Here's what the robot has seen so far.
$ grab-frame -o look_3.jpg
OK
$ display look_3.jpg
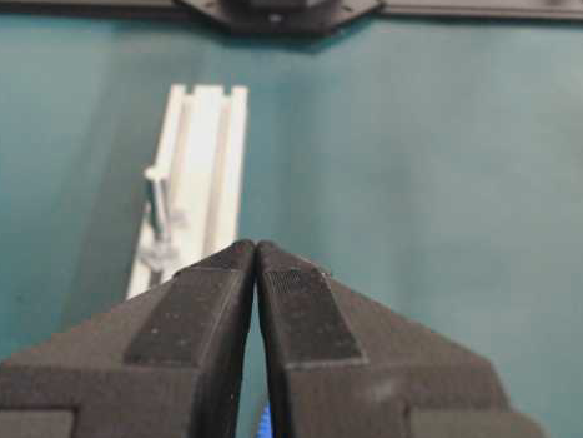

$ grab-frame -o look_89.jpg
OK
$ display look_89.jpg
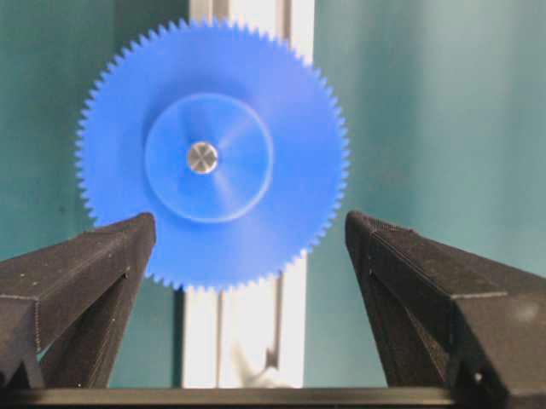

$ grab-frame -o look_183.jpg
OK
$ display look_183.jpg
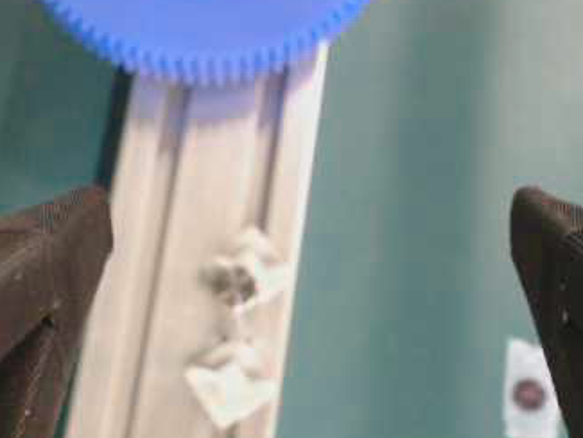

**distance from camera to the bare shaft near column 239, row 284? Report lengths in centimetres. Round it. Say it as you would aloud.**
thirty-four centimetres

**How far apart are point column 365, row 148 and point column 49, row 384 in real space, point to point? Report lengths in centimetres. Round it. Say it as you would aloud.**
twenty-six centimetres

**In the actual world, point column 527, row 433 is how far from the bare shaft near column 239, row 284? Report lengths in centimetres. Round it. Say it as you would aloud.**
eleven centimetres

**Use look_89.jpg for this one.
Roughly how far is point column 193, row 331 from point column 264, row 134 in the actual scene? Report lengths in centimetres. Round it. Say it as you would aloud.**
eleven centimetres

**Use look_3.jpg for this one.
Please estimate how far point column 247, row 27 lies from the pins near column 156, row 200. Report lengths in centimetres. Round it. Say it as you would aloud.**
thirty-four centimetres

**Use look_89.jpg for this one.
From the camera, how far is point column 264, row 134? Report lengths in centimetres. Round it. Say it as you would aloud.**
twenty-two centimetres

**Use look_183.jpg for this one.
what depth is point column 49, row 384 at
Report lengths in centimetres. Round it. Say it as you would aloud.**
fourteen centimetres

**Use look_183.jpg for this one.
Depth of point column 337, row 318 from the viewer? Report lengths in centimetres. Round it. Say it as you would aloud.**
thirty-seven centimetres

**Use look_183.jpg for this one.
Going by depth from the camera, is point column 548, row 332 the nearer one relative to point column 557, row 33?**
yes

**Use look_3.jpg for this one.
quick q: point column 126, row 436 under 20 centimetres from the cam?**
yes

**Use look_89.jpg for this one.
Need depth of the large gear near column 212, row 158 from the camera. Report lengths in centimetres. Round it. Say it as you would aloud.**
twenty-one centimetres

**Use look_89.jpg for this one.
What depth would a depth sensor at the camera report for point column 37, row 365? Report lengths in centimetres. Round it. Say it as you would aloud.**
ten centimetres

